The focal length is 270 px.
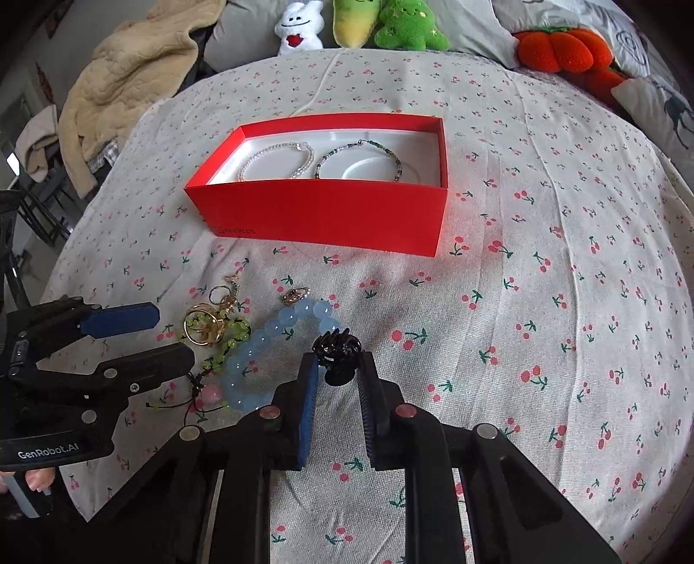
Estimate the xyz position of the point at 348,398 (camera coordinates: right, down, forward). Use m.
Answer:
(0.005, 0.055, 0.132)

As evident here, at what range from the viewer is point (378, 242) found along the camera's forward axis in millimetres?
169

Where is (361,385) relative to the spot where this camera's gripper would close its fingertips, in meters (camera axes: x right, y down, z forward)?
(0.007, 0.000, -0.029)

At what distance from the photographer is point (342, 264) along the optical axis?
0.173m

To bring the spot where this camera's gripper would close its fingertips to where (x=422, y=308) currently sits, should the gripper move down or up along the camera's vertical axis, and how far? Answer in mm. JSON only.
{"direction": "up", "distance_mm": 28}

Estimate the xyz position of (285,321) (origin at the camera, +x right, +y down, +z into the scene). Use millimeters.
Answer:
(-34, 18, 162)

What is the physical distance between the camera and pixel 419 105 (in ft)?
0.852

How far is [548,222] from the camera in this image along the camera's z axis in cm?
16.2

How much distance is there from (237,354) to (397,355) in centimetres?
9.6

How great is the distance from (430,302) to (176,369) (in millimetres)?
145

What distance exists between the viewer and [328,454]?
4.45 inches

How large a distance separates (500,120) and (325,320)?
0.330m

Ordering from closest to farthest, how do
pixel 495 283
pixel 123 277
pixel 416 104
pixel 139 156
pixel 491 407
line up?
pixel 491 407
pixel 495 283
pixel 123 277
pixel 416 104
pixel 139 156

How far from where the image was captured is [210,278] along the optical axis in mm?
188

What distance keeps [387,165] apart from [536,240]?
12.4 centimetres

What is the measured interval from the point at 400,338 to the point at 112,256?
31.8 centimetres

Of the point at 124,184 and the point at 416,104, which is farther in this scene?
the point at 124,184

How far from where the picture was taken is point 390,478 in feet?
0.331

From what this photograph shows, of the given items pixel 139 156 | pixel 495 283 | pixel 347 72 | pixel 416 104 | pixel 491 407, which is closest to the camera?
pixel 491 407

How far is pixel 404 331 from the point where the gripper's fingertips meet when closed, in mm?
41

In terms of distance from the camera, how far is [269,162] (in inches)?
7.71

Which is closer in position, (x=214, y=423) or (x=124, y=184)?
(x=214, y=423)

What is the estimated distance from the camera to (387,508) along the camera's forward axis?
9.2 centimetres

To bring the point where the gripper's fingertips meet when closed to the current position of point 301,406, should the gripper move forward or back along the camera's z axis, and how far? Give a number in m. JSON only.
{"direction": "back", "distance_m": 0.048}

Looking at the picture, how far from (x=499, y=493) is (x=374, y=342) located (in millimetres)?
107

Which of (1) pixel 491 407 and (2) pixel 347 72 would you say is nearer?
(1) pixel 491 407

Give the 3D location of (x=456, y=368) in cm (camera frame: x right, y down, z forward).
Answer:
(6.2, 4.0, 12.8)
